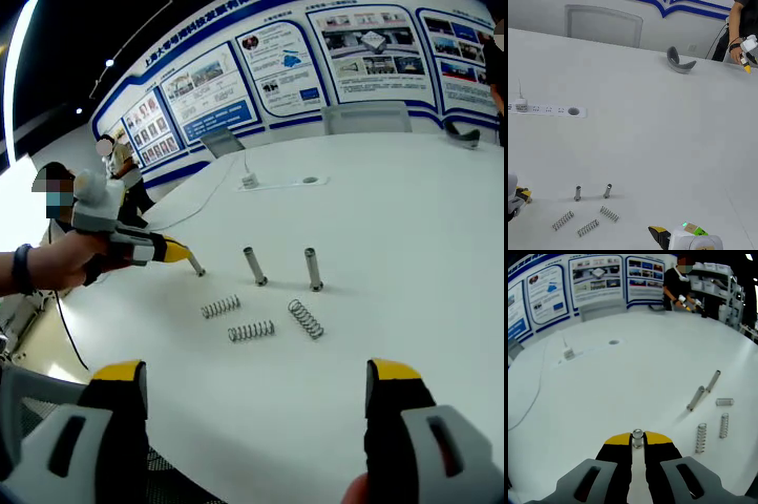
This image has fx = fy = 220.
Question: Estimate how far from the lens the spot at pixel x=192, y=138 is.
(A) 2.55 m
(B) 0.45 m
(C) 0.80 m
(D) 1.43 m
Answer: (A) 2.55 m

Question: Figure out whether the spot at pixel x=230, y=97 or the springs near x=251, y=332 is nearer the camera.
(A) the springs near x=251, y=332
(B) the spot at pixel x=230, y=97
Answer: (A) the springs near x=251, y=332

Question: Estimate the depth separation of the spot at pixel x=231, y=102 relative to the spot at pixel x=280, y=70.
(A) 1.10 m
(B) 0.69 m
(C) 0.28 m
(D) 0.44 m
Answer: (D) 0.44 m

Question: Which sits in front relative to the camera, the spot at pixel x=237, y=354 or the spot at pixel x=320, y=88?
(A) the spot at pixel x=237, y=354
(B) the spot at pixel x=320, y=88
Answer: (A) the spot at pixel x=237, y=354

Question: Report the depth value at the spot at pixel x=260, y=187.
(A) 0.59 m
(B) 0.31 m
Answer: (A) 0.59 m

Question: I'd like to know the distance between the spot at pixel x=192, y=138 and the springs near x=251, y=332.
(A) 2.91 m
(B) 5.96 m
(C) 12.18 m
(D) 1.42 m
Answer: (A) 2.91 m

